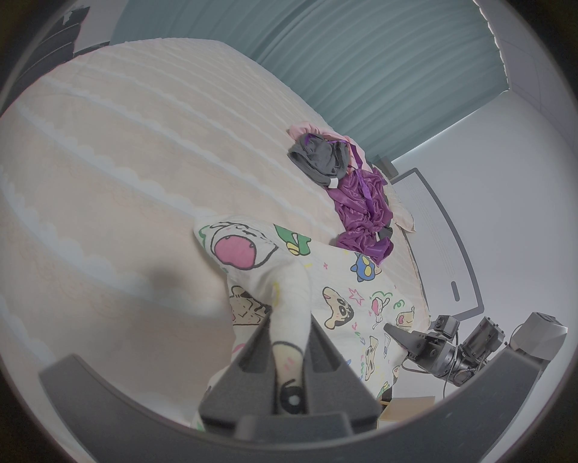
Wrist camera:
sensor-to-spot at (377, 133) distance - 135 centimeters
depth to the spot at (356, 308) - 16 centimeters
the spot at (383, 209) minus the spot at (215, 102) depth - 19 centimeters
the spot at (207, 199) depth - 14 centimeters
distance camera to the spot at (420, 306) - 75 centimeters
